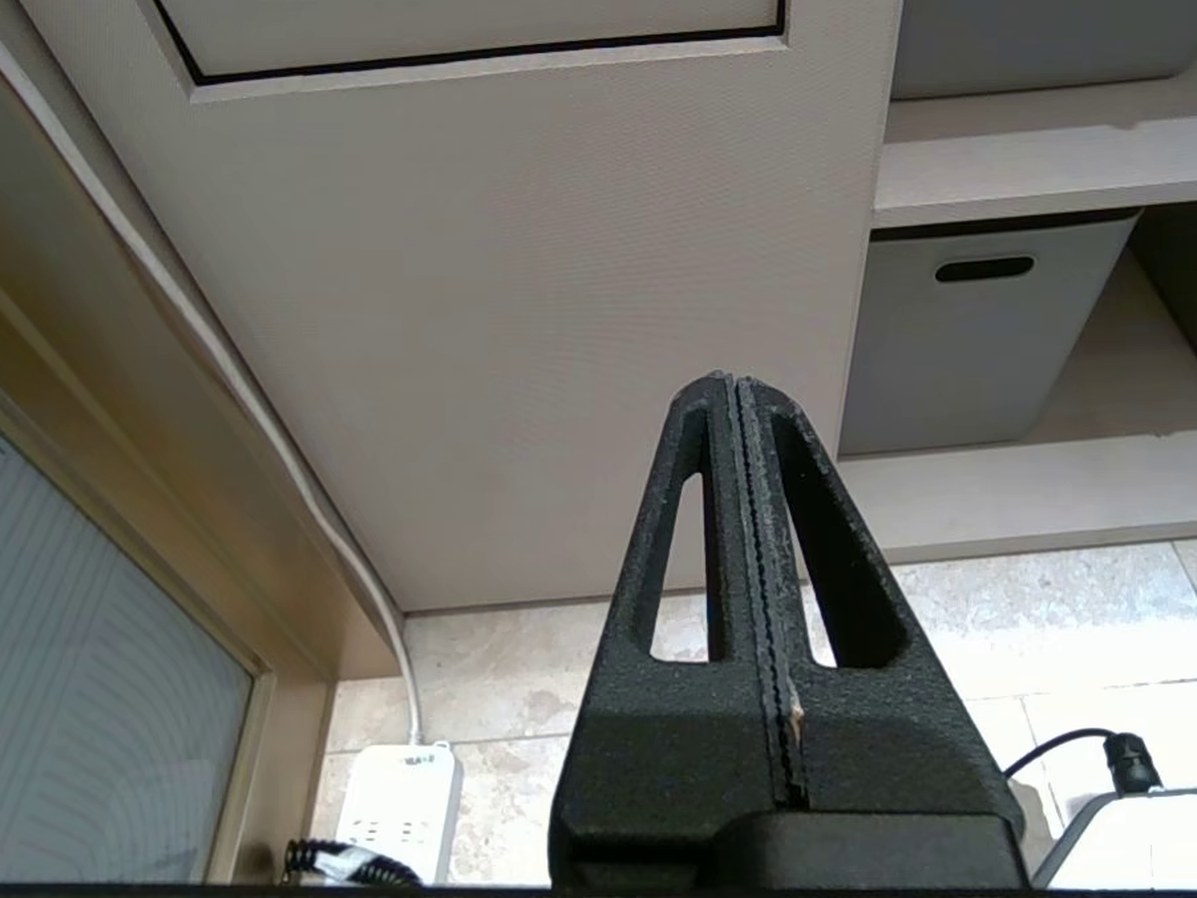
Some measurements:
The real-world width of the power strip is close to 0.094 m.
